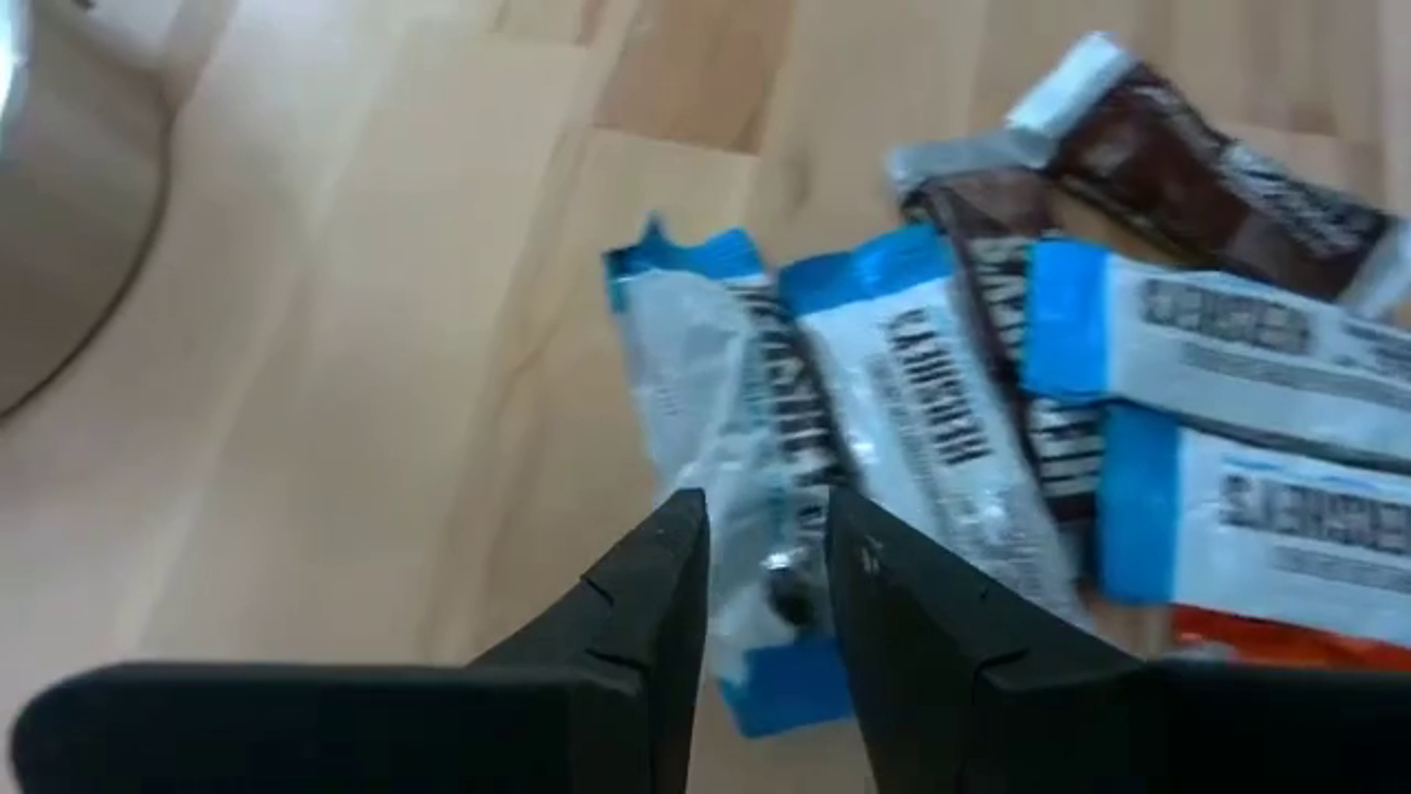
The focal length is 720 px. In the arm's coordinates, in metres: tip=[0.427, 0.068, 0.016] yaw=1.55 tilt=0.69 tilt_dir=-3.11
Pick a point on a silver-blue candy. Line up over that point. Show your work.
Silver-blue candy: pixel (719, 420)
Going straight down, the gripper lands at: (774, 537)
Gap right in the picture ~ -0.008 m
Gap up in the picture ~ 0.021 m
Picture right, in the arm's axes = (cos(yaw), sin(yaw)) = (cos(1.55), sin(1.55)) = (0.021, 1.000)
Picture up, in the arm's axes = (-sin(yaw), cos(yaw)) = (-1.000, 0.021)
Move = gap right * picture right + gap up * picture up = -0.008 * (0.021, 1.000) + 0.021 * (-1.000, 0.021) = (-0.021, -0.008) m
New position = tip + move = (0.427, 0.068) + (-0.021, -0.008) = (0.406, 0.060) m
Length of the move = sqrt((-0.021)**2 + (-0.008)**2) = 0.022 m
Lined up before moving (within 0.02 m)? 0.022 >= 0.02, so no
